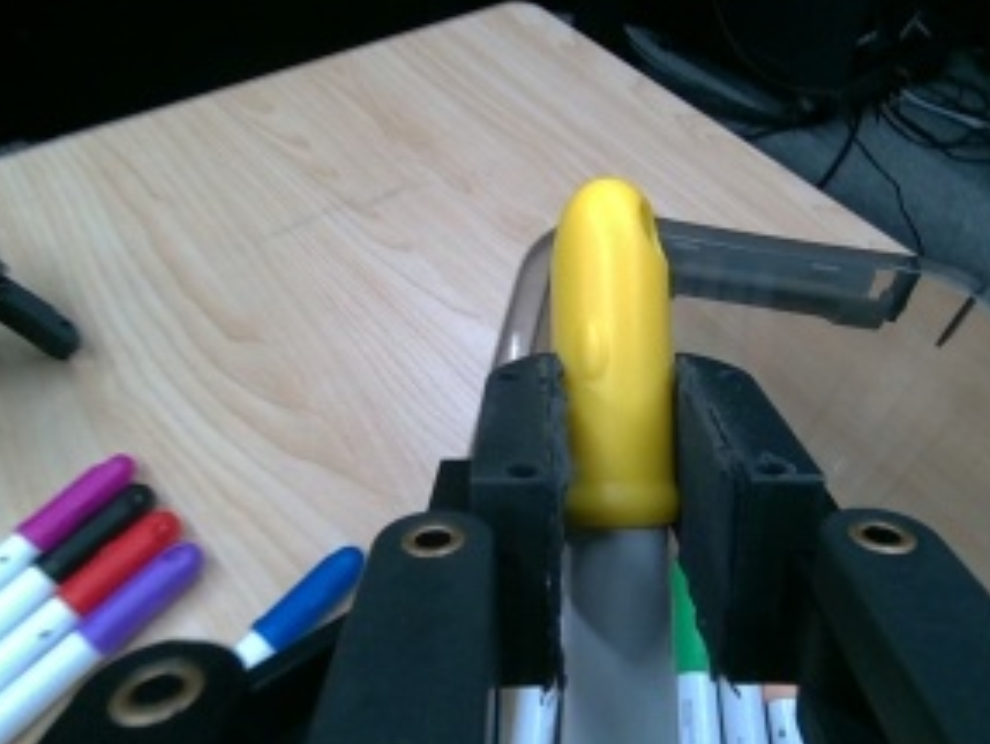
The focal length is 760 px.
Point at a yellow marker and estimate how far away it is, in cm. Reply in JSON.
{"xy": [607, 275], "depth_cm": 11.0}
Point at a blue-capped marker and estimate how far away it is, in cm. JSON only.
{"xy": [330, 579], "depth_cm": 28.6}
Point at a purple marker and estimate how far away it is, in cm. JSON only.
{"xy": [157, 583], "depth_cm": 27.9}
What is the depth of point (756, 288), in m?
0.267
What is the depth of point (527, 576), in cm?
7.4
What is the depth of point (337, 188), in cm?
45.2
